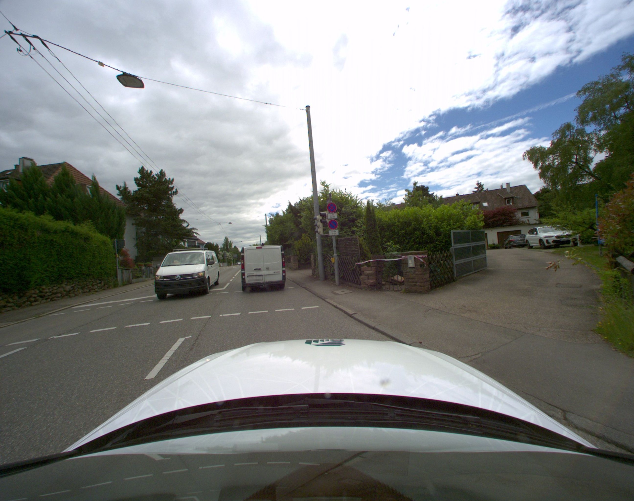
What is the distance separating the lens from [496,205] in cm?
4263

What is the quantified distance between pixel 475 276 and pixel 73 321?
12907 mm

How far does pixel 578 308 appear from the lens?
439cm

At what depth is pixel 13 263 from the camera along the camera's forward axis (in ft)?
29.9

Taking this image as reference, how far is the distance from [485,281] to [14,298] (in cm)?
1770

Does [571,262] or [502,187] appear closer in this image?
[571,262]

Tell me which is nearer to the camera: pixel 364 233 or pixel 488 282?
pixel 488 282

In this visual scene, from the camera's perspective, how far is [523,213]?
1591 inches

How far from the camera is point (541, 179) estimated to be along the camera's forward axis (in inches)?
1100

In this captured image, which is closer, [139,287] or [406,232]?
[406,232]

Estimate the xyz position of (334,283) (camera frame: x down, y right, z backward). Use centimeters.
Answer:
(145, 56, -1014)

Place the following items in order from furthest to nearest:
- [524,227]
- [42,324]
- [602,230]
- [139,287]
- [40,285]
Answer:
[524,227] > [139,287] > [40,285] > [42,324] > [602,230]

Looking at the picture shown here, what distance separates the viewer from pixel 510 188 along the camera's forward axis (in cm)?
4430

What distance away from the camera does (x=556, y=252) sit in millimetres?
13367

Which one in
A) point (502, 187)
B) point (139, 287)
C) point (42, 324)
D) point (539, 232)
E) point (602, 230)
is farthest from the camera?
point (502, 187)

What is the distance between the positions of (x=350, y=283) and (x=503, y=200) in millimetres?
47864

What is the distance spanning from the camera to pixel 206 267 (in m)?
10.0

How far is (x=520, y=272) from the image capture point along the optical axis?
345 inches

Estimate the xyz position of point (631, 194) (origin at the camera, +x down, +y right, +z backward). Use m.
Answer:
(-0.97, 5.63, -4.30)

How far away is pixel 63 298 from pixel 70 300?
3.30 ft

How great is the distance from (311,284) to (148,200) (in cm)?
2622

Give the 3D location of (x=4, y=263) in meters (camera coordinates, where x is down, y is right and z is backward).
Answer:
(0.52, -11.78, -8.81)

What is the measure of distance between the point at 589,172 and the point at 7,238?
130ft
